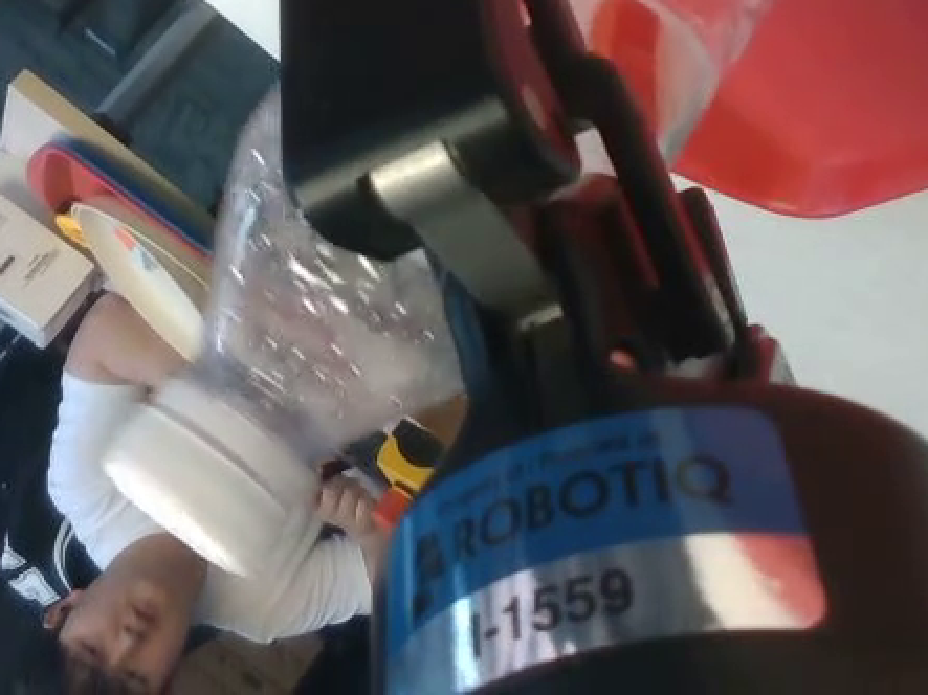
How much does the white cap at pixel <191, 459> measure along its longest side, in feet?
0.1 feet
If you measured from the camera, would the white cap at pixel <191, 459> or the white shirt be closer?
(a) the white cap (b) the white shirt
a
